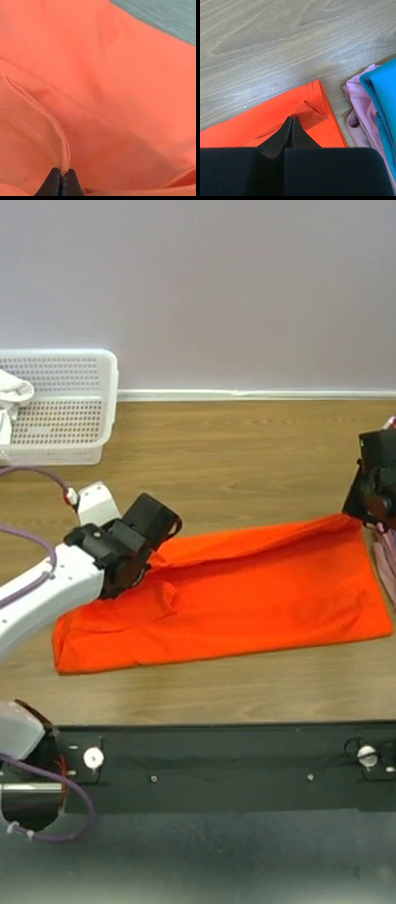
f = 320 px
Q1. How far does the surface at (139, 34) lie from the point of view of this shot in mm? Answer in JSON.
A1. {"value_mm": 235}

Q2. the depth at the surface at (79, 24) in mm? Answer in JSON.
A2. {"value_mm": 224}

Q3. Next, the distance between the surface at (108, 194) and the surface at (58, 73). Measure in mm. Answer in JSON.
A3. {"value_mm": 93}

Q4. what depth is the surface at (152, 156) at
Measure in mm. Answer in JSON.
A4. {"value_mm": 231}

Q5. Check whether the surface at (108, 194) lies at a greater depth than the surface at (109, 187). Answer in JSON.
A5. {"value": false}

Q6. What's the z-distance of the surface at (59, 5) from the camera in mm? Answer in JSON.
A6. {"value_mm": 223}

